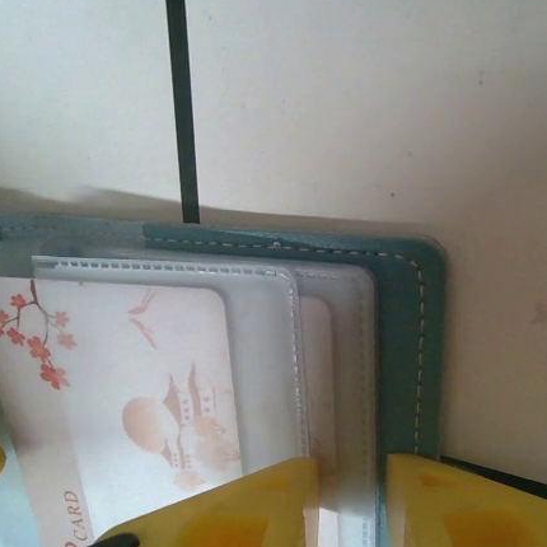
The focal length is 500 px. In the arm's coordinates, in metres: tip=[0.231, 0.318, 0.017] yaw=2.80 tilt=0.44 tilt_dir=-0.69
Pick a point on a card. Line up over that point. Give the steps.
Card: at (115, 382)
Going straight down, the gripper lands at: (353, 481)
Gap right in the picture ~ -0.048 m
Gap up in the picture ~ 0.015 m
Picture right, in the arm's axes = (cos(yaw), sin(yaw)) = (cos(2.80), sin(2.80)) = (-0.942, 0.335)
Picture up, in the arm's axes = (-sin(yaw), cos(yaw)) = (-0.335, -0.942)
Move = gap right * picture right + gap up * picture up = -0.048 * (-0.942, 0.335) + 0.015 * (-0.335, -0.942) = (0.040, -0.030) m
New position = tip + move = (0.231, 0.318) + (0.040, -0.030) = (0.271, 0.288) m
Length of the move = sqrt(0.040**2 + (-0.030)**2) = 0.050 m
Lined up before the move (within 0.02 m)? 0.050 >= 0.02, so no
